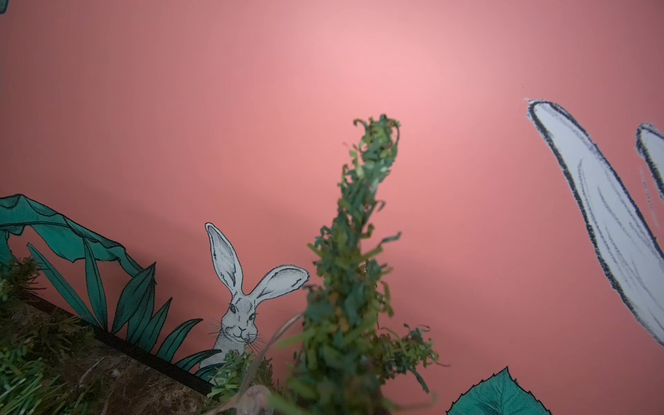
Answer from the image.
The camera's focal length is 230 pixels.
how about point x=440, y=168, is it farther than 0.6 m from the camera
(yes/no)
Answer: No
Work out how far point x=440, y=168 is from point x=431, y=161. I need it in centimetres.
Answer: 1.2 cm
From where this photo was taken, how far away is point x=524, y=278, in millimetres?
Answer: 275 mm
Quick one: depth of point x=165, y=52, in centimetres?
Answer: 27.5 cm
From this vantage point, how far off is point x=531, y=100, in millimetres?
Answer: 225 mm
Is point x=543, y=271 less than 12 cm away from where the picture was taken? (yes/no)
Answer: No
